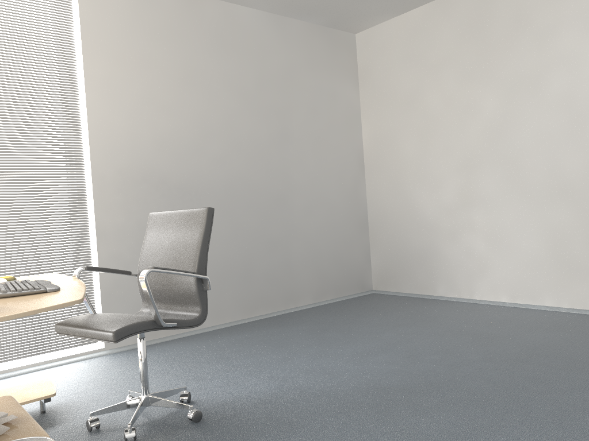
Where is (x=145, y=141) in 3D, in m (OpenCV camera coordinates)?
(-1.23, -0.65, 4.19)

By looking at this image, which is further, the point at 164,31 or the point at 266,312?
the point at 266,312

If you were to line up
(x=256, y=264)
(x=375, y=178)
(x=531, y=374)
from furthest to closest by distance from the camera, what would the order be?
(x=375, y=178) → (x=256, y=264) → (x=531, y=374)

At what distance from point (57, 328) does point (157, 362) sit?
49.7 inches

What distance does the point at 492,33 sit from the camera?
4621 mm

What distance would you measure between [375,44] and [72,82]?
3.26m

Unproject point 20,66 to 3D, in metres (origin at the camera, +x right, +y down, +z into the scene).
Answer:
(-1.97, -1.11, 3.67)

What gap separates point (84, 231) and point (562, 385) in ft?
11.0

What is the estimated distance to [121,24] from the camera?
13.4 feet

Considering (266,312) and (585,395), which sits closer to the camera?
(585,395)

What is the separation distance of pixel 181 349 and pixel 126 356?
1.33 feet

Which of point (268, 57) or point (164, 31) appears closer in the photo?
point (164, 31)

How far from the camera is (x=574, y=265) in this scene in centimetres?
421

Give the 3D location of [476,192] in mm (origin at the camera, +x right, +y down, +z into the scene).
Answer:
(1726, -264, 4835)

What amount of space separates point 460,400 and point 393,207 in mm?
3262

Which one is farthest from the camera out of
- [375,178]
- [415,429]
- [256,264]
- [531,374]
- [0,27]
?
[375,178]

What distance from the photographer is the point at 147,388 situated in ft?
8.38

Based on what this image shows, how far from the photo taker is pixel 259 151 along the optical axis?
493 centimetres

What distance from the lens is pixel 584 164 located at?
13.4ft

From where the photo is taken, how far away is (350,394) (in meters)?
2.72

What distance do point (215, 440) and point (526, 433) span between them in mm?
1326

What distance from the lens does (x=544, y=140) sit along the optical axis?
4323mm

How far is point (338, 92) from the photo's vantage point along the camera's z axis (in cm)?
566
